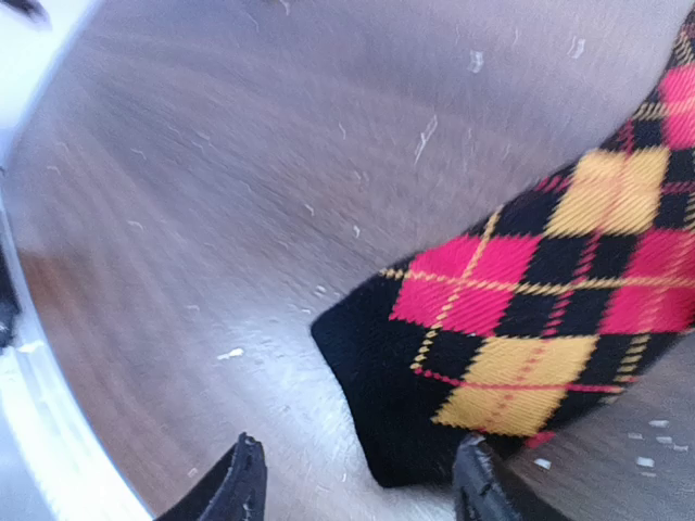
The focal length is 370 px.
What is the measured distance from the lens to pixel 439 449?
11.3cm

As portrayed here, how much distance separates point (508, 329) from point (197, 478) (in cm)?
15.7

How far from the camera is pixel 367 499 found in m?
0.12

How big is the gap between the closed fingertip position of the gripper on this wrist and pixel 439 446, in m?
0.04

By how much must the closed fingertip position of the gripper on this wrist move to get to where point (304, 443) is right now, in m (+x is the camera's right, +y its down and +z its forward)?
(-0.021, 0.019, 0.041)

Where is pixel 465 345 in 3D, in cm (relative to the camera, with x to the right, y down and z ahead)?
(3.7, 2.8, 11.4)

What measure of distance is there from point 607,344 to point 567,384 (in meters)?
0.02

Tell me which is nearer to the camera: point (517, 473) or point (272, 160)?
point (517, 473)

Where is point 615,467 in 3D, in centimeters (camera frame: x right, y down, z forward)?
(9.3, 7.4, 9.3)

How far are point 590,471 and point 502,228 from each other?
0.308 ft

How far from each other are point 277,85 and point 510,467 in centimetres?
19.4

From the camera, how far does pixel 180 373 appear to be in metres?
0.16

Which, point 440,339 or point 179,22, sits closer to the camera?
point 440,339

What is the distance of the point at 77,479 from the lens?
0.589 feet

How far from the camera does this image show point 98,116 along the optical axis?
0.23 m

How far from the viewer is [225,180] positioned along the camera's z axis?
167 mm

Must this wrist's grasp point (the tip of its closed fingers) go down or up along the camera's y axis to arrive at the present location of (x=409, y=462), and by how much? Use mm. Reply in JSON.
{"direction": "down", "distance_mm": 18}

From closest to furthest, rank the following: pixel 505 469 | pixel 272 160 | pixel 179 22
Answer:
pixel 505 469 < pixel 272 160 < pixel 179 22

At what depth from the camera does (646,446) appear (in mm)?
90

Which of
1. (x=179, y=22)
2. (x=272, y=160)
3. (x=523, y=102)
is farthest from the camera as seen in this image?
(x=179, y=22)

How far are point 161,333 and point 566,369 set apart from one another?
178 mm

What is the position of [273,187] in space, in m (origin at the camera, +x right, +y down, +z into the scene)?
(-0.035, -0.031, 0.157)

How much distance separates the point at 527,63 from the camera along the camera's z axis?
0.418ft

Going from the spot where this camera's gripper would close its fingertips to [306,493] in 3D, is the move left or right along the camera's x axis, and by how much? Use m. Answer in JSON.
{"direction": "left", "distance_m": 0.021}

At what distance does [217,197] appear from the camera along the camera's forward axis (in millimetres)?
167

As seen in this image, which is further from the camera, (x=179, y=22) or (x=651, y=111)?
(x=179, y=22)

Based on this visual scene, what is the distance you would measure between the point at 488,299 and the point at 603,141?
0.08 m
